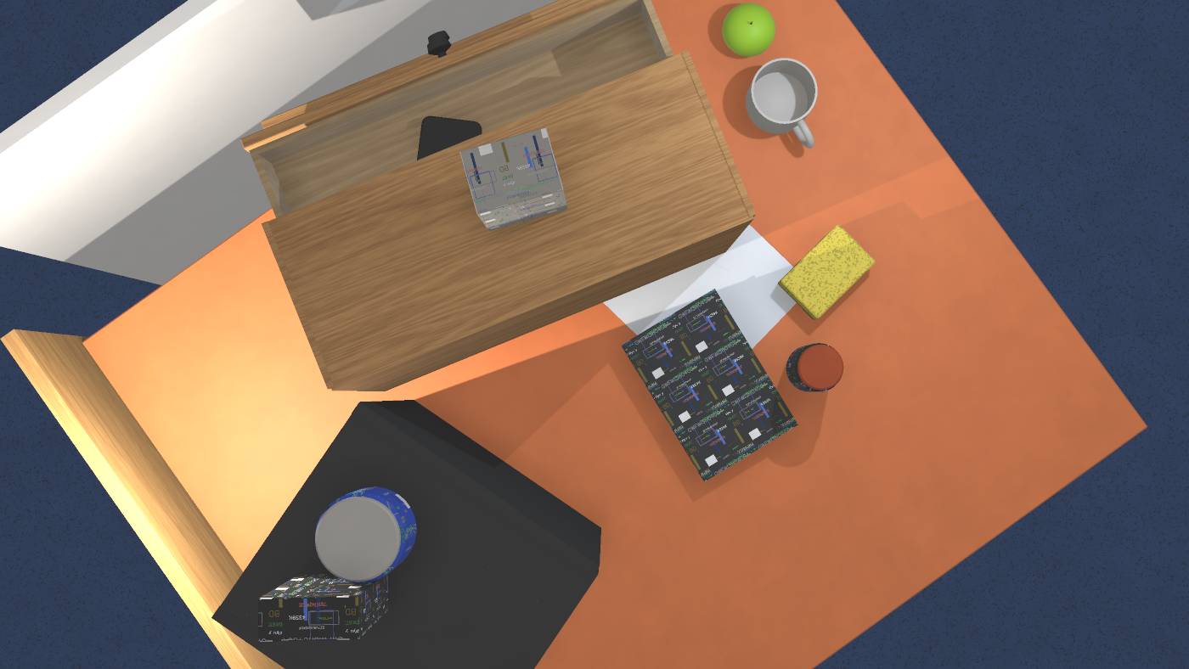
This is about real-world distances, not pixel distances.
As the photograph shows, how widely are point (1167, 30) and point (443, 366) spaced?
5.846ft

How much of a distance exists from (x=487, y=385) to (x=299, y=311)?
0.440 metres

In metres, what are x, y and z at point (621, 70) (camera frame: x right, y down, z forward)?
(0.031, -0.305, 1.744)

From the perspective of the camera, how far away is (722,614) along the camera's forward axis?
2.019m

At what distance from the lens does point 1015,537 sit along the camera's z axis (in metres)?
2.961

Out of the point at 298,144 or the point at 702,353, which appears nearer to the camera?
the point at 298,144

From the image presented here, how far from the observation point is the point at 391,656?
1576mm

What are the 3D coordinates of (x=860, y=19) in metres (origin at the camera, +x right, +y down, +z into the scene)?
(0.528, -0.625, 3.002)

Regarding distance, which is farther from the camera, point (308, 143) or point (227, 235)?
point (227, 235)

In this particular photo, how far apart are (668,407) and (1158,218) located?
1.449 meters

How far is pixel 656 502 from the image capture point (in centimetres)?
202.5

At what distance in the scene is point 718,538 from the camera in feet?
6.637

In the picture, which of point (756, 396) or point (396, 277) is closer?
point (396, 277)

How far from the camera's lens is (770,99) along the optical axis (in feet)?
6.696

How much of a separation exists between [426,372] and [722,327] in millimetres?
394

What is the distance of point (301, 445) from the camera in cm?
203.2

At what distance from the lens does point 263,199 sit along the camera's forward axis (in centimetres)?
273.1
